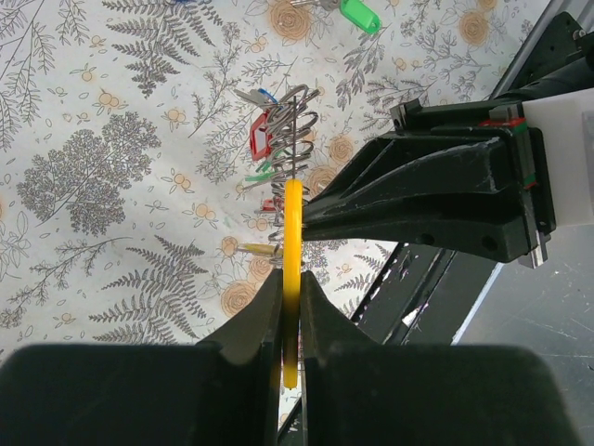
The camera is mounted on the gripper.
Q: hey which is further back, the point at (x=380, y=270) or the point at (x=66, y=234)
Options: the point at (x=380, y=270) | the point at (x=66, y=234)
A: the point at (x=380, y=270)
Q: Checking: how far is the loose green-tagged key seen at (x=359, y=15) from my camera right now?
Options: 85.1 centimetres | 127.4 centimetres | 56.8 centimetres | 37.9 centimetres
A: 37.9 centimetres
Q: The point at (x=53, y=15) or the point at (x=436, y=123): which one is nearer the camera?
Options: the point at (x=53, y=15) | the point at (x=436, y=123)
A: the point at (x=436, y=123)
Q: Which sits further from the lens, the point at (x=474, y=284) or the point at (x=159, y=340)?
Options: the point at (x=474, y=284) | the point at (x=159, y=340)
A: the point at (x=474, y=284)
Q: how far away is the point at (x=53, y=15) from the loose green-tagged key seen at (x=359, y=15)
Options: 49.6 centimetres | 29.0 centimetres | 16.9 centimetres
A: 29.0 centimetres
Q: Give the 3D distance separating the point at (x=159, y=340) and the point at (x=217, y=37).
Options: 29.9 centimetres | 43.4 centimetres
A: 29.9 centimetres
